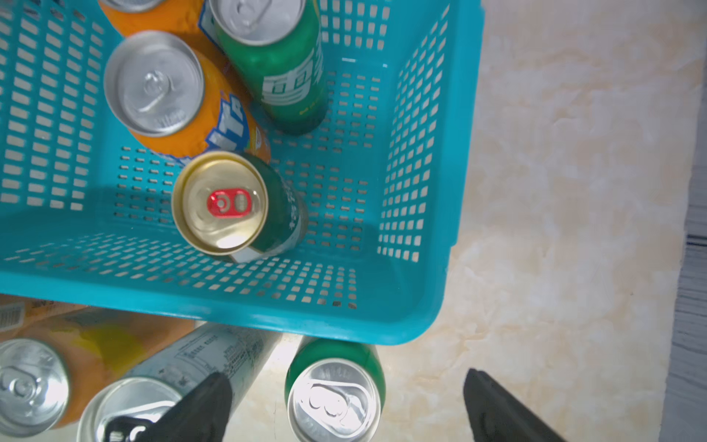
camera-to-point (342, 118) distance	25 cm.
d(the gold-topped green can @ (226, 206), the turquoise basket @ (267, 309))	6 cm.
straight-line distance point (342, 118) to point (189, 40)	13 cm.
point (185, 141)–point (116, 95) distance	4 cm.
point (565, 402) depth estimate	26 cm.
the gold-topped green can @ (226, 206) distance from viewpoint	14 cm.
front-most of point (121, 351), point (116, 95)	Point (116, 95).
